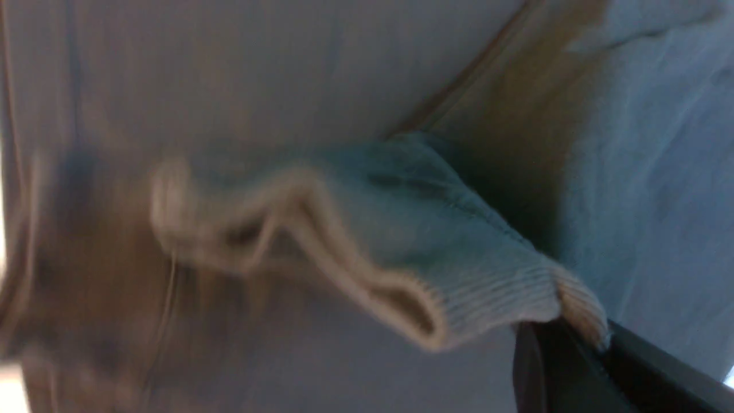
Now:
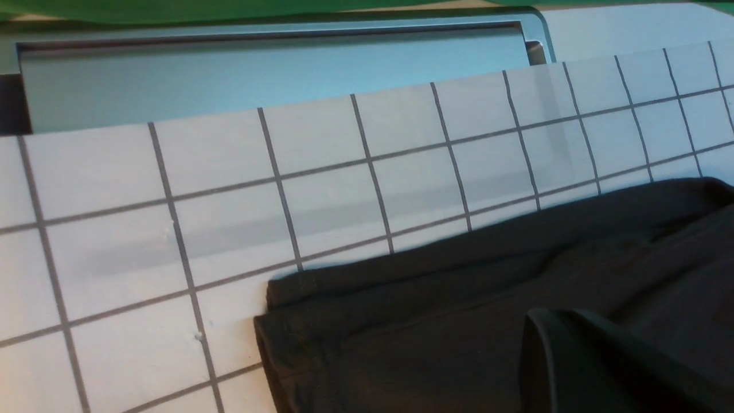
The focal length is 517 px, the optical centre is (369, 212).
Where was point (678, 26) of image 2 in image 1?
out of view
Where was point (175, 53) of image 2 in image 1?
out of view
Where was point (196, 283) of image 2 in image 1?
out of view
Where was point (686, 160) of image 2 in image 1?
out of view
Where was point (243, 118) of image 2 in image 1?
out of view
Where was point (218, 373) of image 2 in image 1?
out of view
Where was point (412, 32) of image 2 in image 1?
out of view
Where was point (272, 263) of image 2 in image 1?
out of view
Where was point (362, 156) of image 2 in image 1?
out of view
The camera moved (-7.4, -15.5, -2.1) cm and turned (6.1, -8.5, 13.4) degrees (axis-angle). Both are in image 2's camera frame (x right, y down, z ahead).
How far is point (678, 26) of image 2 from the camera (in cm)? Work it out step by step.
In image 1: out of view, so can't triangulate
Depth ≈ 35.0 cm
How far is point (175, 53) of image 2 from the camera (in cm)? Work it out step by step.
In image 1: out of view, so can't triangulate
Depth ≈ 21.9 cm
